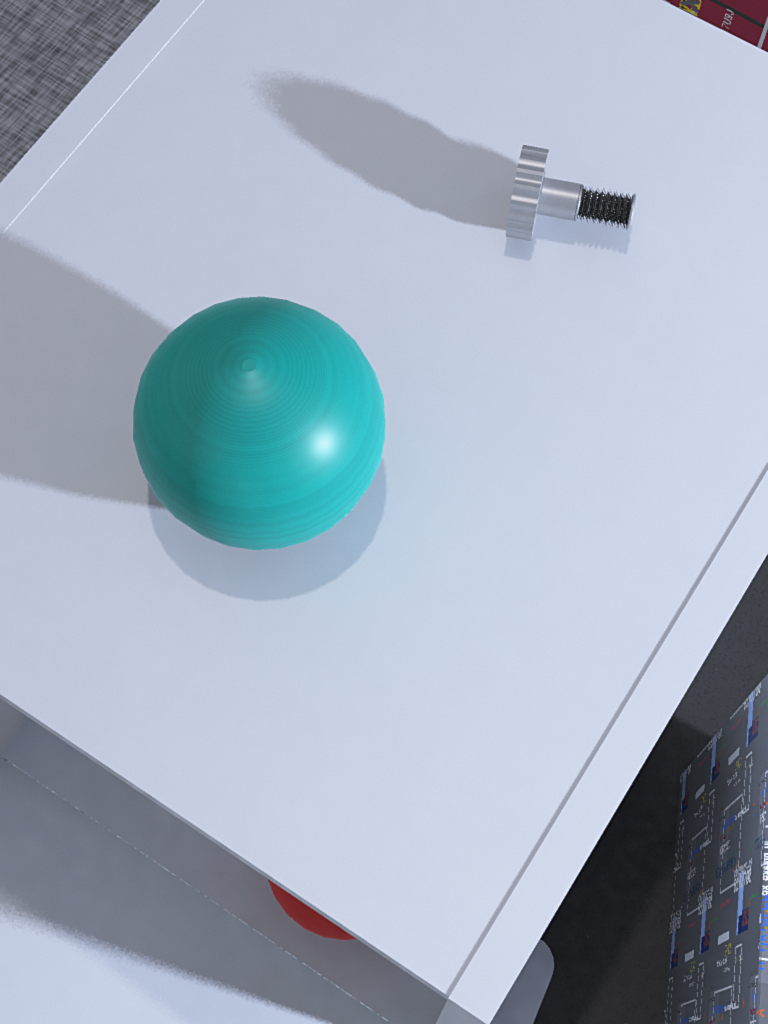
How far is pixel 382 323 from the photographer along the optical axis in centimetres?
47.3

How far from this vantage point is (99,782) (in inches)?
28.65

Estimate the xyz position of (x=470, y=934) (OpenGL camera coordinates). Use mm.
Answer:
(23, -113, -403)

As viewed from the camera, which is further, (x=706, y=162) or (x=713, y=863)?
(x=713, y=863)

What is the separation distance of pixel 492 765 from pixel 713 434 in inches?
4.86

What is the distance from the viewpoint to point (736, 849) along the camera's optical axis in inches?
22.98

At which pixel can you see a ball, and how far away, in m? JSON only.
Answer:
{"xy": [259, 423], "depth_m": 0.386}

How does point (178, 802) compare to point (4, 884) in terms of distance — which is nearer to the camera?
point (178, 802)

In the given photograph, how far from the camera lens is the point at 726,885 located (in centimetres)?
59.4

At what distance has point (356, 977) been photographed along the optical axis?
69.4 cm

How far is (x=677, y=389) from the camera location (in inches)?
18.26

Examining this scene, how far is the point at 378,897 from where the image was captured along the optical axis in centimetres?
40.7

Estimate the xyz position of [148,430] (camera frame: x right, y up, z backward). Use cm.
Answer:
(-6.3, 2.2, -40.0)

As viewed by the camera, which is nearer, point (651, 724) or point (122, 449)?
point (651, 724)

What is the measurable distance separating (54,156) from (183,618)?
0.549 ft

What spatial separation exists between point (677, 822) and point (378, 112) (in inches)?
15.44

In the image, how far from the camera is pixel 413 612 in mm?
437

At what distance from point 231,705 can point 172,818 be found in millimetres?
314
